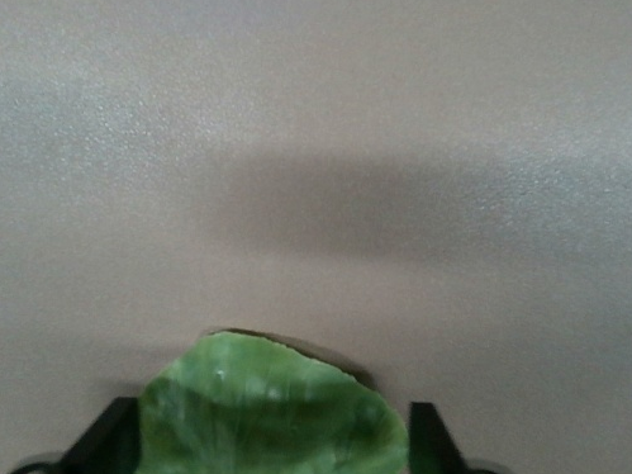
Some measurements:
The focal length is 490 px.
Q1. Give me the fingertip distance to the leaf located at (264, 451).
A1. Around 1.4 centimetres

